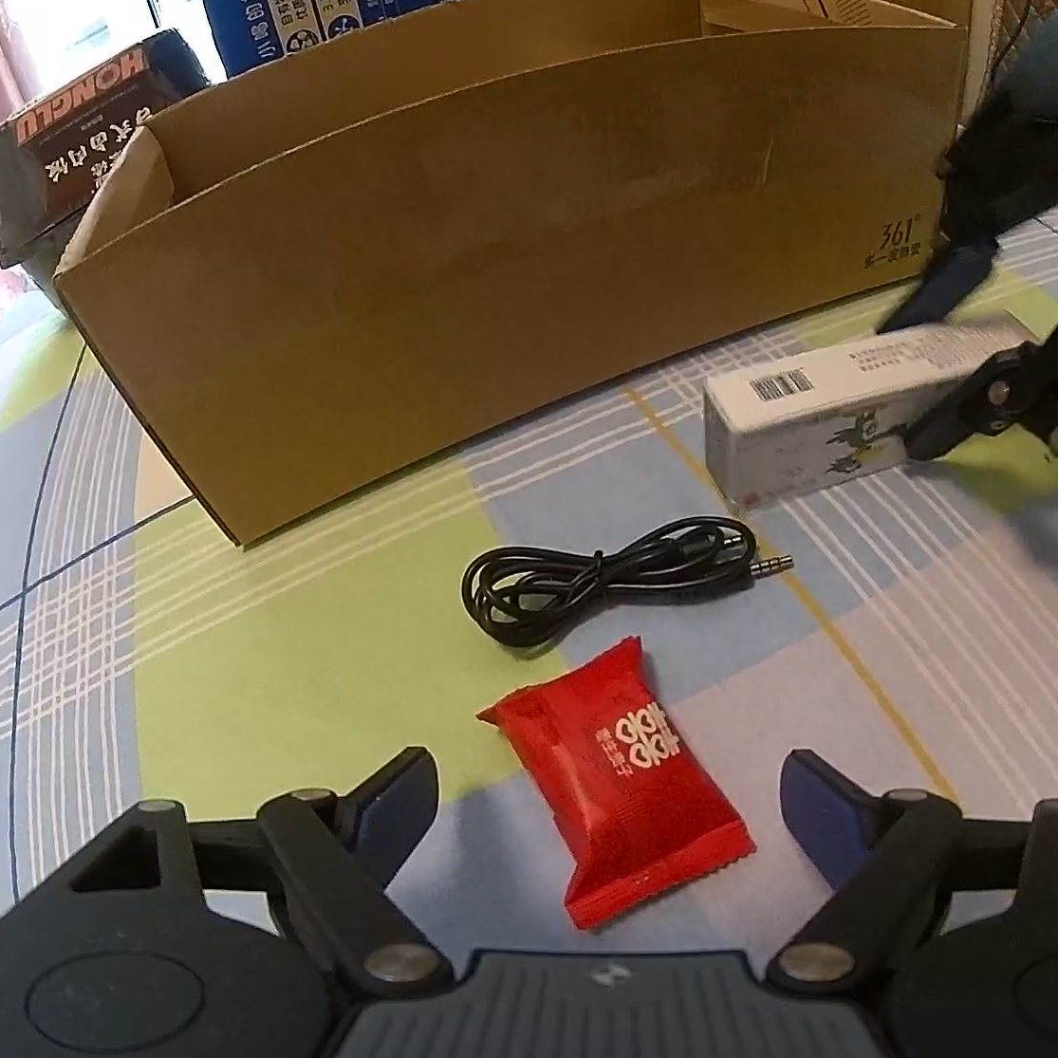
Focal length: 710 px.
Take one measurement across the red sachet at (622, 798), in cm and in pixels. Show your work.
Actual size ≈ 5.8 cm
Edge pixels: (564, 675), (666, 889)
Apparent size = √((666 − 564)² + (889 − 675)²) = 237 px
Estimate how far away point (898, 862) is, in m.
0.078
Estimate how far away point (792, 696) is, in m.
0.187
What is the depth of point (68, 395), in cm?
33.3
